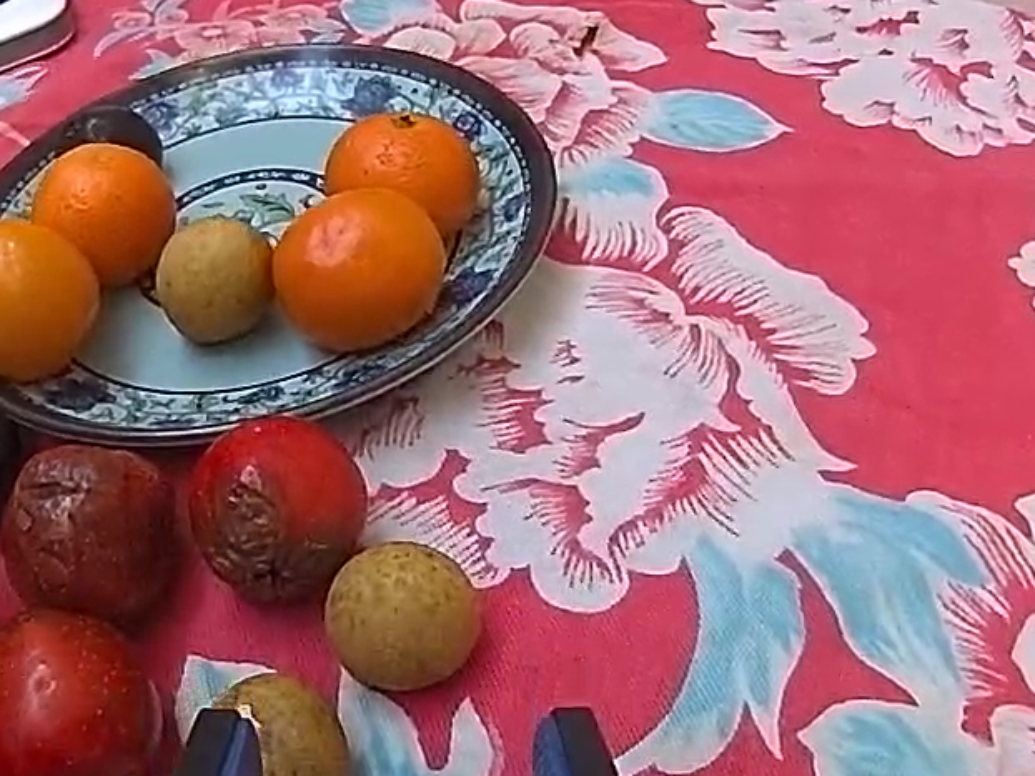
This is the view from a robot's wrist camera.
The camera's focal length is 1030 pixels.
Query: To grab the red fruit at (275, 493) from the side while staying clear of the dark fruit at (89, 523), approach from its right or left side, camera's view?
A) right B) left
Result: A) right
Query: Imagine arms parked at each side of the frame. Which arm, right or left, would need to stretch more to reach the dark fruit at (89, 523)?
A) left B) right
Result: B) right
